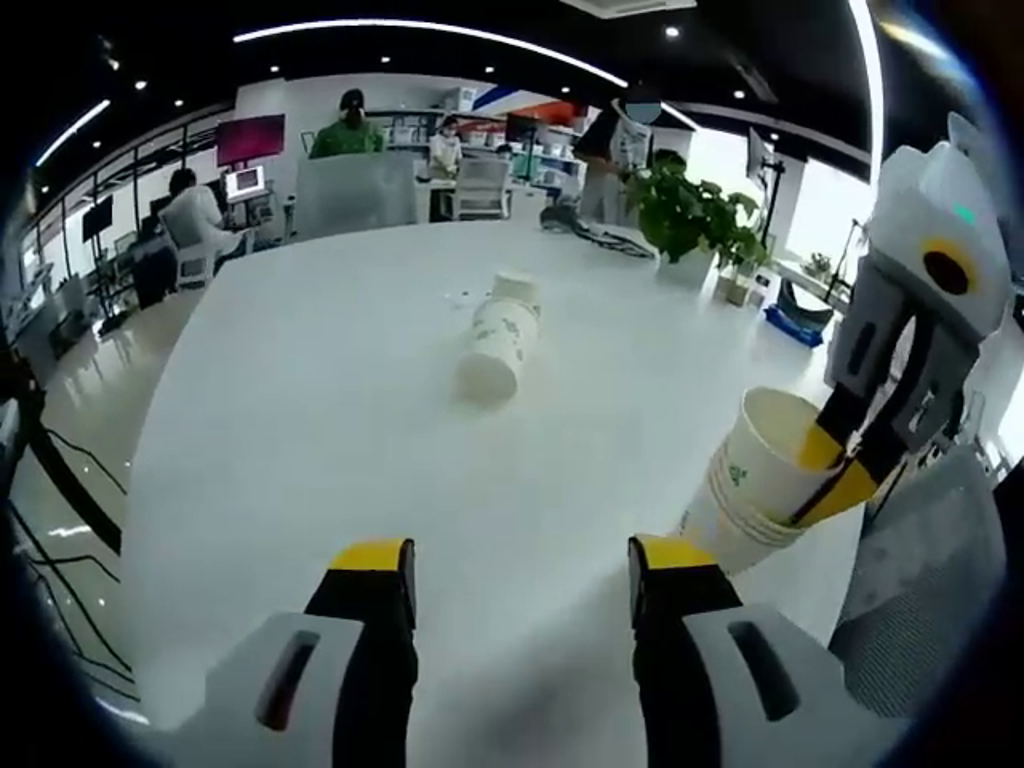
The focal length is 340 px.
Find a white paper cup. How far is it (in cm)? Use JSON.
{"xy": [503, 335], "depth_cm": 29.5}
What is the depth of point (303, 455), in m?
0.23
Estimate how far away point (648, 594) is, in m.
0.07
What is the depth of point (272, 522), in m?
0.18
